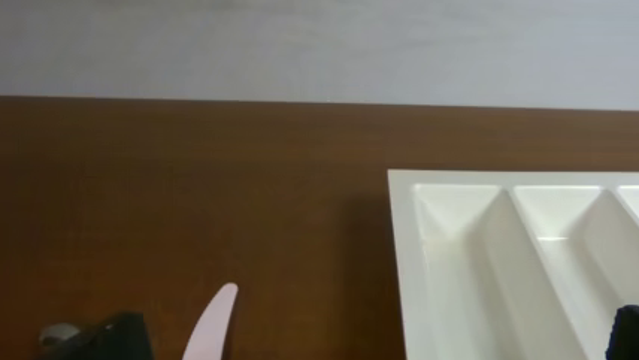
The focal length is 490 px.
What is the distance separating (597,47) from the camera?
55.0 cm

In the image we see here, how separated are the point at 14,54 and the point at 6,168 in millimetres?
196

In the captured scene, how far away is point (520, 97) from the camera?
23.27 inches

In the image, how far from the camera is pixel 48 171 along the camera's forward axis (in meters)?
0.484

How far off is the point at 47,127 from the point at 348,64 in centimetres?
33.9

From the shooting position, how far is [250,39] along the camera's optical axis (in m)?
0.583

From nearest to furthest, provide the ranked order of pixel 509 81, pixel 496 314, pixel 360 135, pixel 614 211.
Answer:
1. pixel 496 314
2. pixel 614 211
3. pixel 360 135
4. pixel 509 81

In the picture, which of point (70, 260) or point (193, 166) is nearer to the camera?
point (70, 260)

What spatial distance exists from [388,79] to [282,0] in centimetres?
15.6

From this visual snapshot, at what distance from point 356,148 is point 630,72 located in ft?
1.221

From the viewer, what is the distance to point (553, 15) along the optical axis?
53.8 cm

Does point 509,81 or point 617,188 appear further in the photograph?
point 509,81

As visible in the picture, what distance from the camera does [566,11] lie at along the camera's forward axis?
1.753 ft

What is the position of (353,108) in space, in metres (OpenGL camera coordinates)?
(0.042, 0.089, -0.597)

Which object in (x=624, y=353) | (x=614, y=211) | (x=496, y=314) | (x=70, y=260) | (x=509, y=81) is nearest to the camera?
(x=624, y=353)

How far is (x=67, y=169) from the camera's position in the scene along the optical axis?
0.484m

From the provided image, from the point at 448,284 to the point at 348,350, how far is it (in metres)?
0.092

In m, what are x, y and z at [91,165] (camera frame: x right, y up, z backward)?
(-0.214, 0.015, -0.491)

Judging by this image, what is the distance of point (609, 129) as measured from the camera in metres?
0.537

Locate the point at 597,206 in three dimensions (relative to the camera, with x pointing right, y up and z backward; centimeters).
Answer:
(21.8, -2.2, -35.6)

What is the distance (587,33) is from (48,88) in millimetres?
661

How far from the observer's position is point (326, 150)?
508 millimetres

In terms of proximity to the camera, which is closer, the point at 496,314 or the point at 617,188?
the point at 496,314
